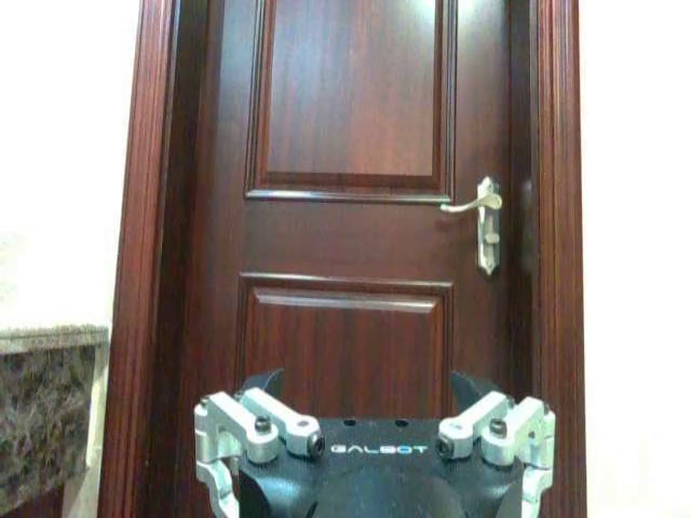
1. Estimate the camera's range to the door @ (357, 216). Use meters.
0.73m
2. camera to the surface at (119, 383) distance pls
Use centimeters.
62cm
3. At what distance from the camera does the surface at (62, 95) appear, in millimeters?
695mm
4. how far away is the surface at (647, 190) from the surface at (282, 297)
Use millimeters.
678mm
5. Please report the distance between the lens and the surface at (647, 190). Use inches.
23in
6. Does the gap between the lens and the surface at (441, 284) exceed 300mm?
Yes
